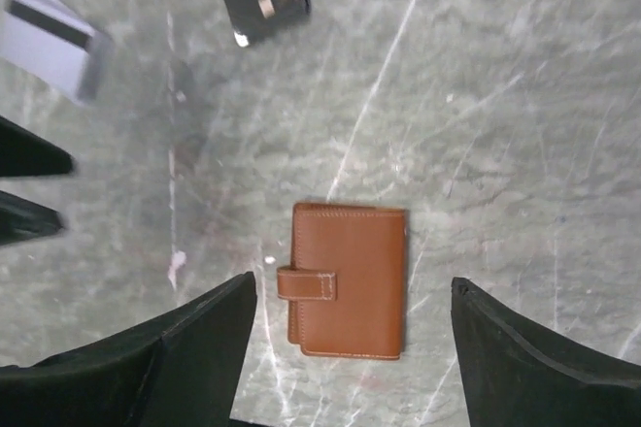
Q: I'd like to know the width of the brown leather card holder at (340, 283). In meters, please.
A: 0.088 meters
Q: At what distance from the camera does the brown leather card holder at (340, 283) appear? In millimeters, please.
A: 290 millimeters
